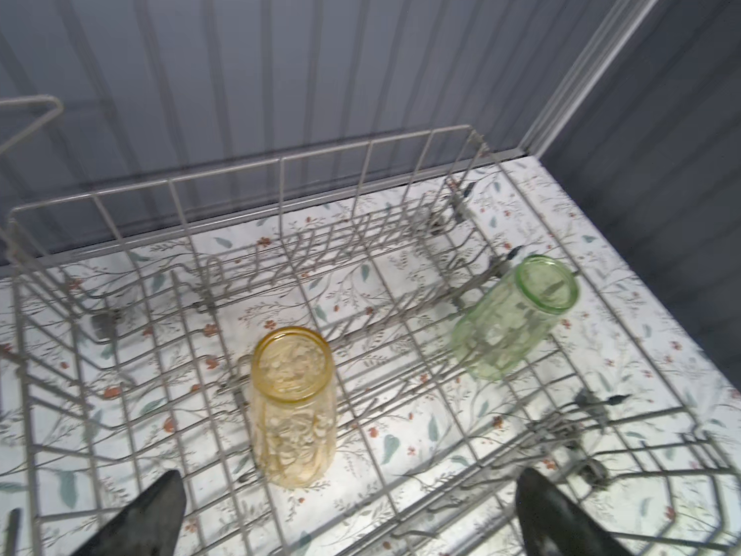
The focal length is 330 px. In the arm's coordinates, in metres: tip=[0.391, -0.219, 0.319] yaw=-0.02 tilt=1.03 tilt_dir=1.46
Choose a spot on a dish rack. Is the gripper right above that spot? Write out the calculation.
Dish rack: pixel (129, 352)
Spot straight below the gripper: (304, 506)
Error right in the picture ≈ -0.213 m
Error up in the picture ≈ 0.145 m
Picture right, in the arm's axes = (cos(yaw), sin(yaw)) = (cos(-0.02), sin(-0.02)) = (1.000, -0.020)
Picture up, in the arm's axes = (-sin(yaw), cos(yaw)) = (0.020, 1.000)
Move = error right · picture right + error up · picture up = -0.213 · (1.000, -0.020) + 0.145 · (0.020, 1.000) = (-0.210, 0.149) m
Goal = tip + move = (0.391, -0.219) + (-0.210, 0.149) = (0.181, -0.070) m
Distance to move = √((-0.210)² + 0.149²) = 0.257 m
Lined up (within 0.02 m)? 0.257 ≥ 0.02, so no
